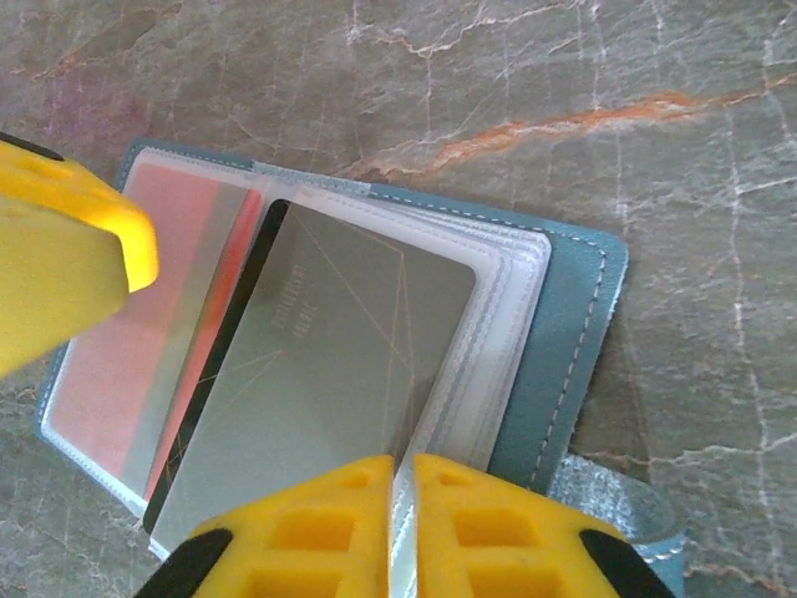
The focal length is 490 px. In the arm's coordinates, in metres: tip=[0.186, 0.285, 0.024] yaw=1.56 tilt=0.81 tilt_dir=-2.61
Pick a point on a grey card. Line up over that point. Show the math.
Grey card: at (324, 374)
Where the gripper would land: (429, 471)
Offset right in the image ≈ -0.020 m
Offset up in the image ≈ 0.020 m
Image right, in the arm's axes = (cos(yaw), sin(yaw)) = (cos(1.56), sin(1.56)) = (0.011, 1.000)
Image up, in the arm's axes = (-sin(yaw), cos(yaw)) = (-1.000, 0.011)
Move = offset right × image right + offset up × image up = -0.020 × (0.011, 1.000) + 0.020 × (-1.000, 0.011) = (-0.020, -0.020) m
Goal = tip + move = (0.186, 0.285) + (-0.020, -0.020) = (0.166, 0.265) m
Length of the move = √((-0.020)² + (-0.020)²) = 0.028 m
Lined up already (within 0.02 m)? 0.028 ≥ 0.02, so no
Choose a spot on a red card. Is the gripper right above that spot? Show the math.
Red card: at (131, 336)
Where the gripper would land: (429, 471)
Offset right in the image ≈ -0.090 m
Offset up in the image ≈ 0.032 m
Image right, in the arm's axes = (cos(yaw), sin(yaw)) = (cos(1.56), sin(1.56)) = (0.011, 1.000)
Image up, in the arm's axes = (-sin(yaw), cos(yaw)) = (-1.000, 0.011)
Move = offset right × image right + offset up × image up = -0.090 × (0.011, 1.000) + 0.032 × (-1.000, 0.011) = (-0.033, -0.090) m
Goal = tip + move = (0.186, 0.285) + (-0.033, -0.090) = (0.153, 0.195) m
Length of the move = √((-0.033)² + (-0.090)²) = 0.096 m
Lined up (within 0.02 m)? 0.096 ≥ 0.02, so no
